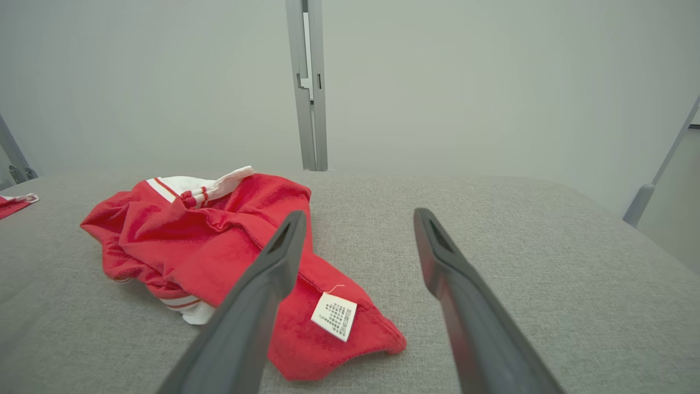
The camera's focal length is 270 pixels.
(1) quick q: the surface at (x=444, y=288) farther from cam than the surface at (x=184, y=236)?
Solution: nope
(2) how far away is the surface at (x=116, y=56) from the camera in this shot
Answer in a sentence.
Solution: From where the picture was taken, the surface at (x=116, y=56) is about 0.688 m away.
(3) camera to the surface at (x=560, y=45) distance pls
Answer in a sentence.
Solution: In camera coordinates, the surface at (x=560, y=45) has a depth of 0.610 m.
(4) Could you check if the surface at (x=182, y=121) is closer to the camera than 0.6 m?
Solution: nope
(5) Estimate the camera's range to the surface at (x=297, y=114). Answer in a sentence.
Solution: The camera is separated from the surface at (x=297, y=114) by 0.735 m.
(6) In three-dimensional space, how far apart are the surface at (x=560, y=45) and the surface at (x=116, y=56)? Answer in a sentence.
Solution: The segment joining the surface at (x=560, y=45) and the surface at (x=116, y=56) has a length of 1.116 m.
(7) what depth is the surface at (x=547, y=335) at
Answer in a sentence.
Solution: The surface at (x=547, y=335) appears at a camera distance of 0.212 m.
